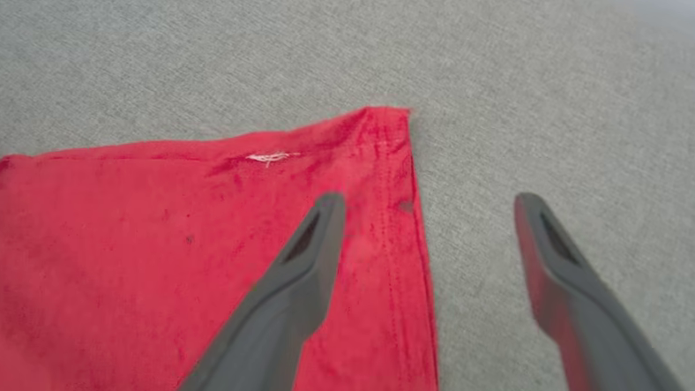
| point (418, 116) distance to camera (cm) | 24.9 |
| measured depth of point (681, 90) (cm) | 25.3 |
| point (188, 51) z-depth (cm) | 27.2 |
| relative depth point (179, 173) wrt point (379, 321) (cm) | 3.3 |
| distance from camera to point (42, 297) (cm) | 23.1 |
| sensor-to-point (162, 341) distance (cm) | 22.0 |
| estimated 3D distance, point (188, 51) to point (42, 297) (cm) | 15.0 |
